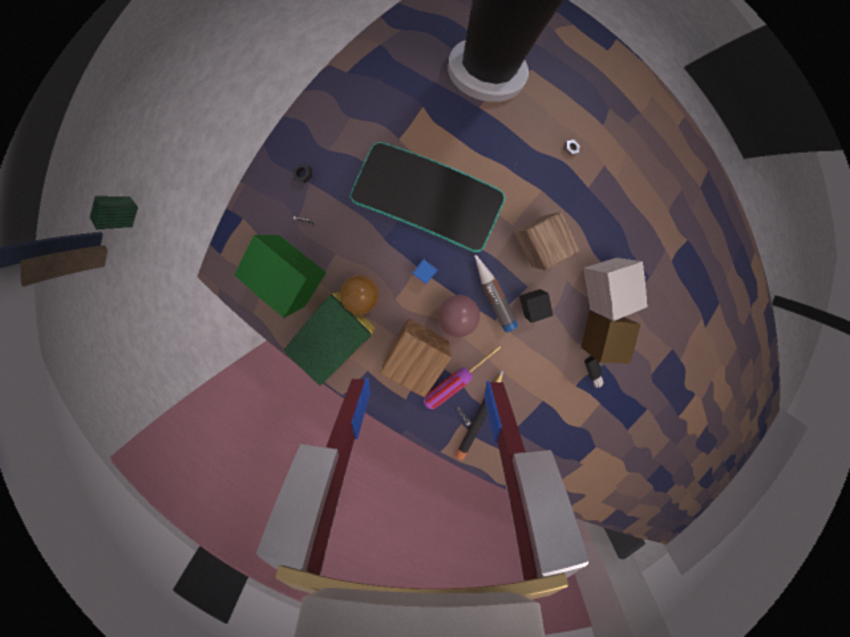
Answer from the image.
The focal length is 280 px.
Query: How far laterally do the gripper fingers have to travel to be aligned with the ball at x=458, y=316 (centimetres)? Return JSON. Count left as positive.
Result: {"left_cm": -2.8}
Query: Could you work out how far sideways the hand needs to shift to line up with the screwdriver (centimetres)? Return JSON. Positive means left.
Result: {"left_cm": -2.6}
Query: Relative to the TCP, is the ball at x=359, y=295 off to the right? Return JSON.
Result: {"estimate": false}
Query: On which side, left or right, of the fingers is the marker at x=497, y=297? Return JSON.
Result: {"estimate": "right"}
